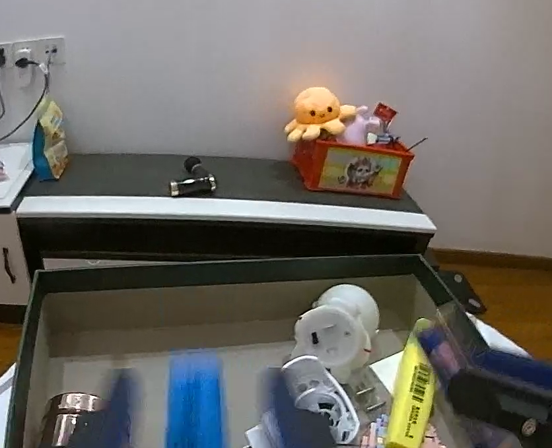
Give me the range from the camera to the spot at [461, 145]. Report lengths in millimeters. 1475 millimeters
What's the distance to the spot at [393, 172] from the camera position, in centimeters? 121.0 centimeters
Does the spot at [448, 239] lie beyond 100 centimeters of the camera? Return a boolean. true
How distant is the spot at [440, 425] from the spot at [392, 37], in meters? 1.255 meters
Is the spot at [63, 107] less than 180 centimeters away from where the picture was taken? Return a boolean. true
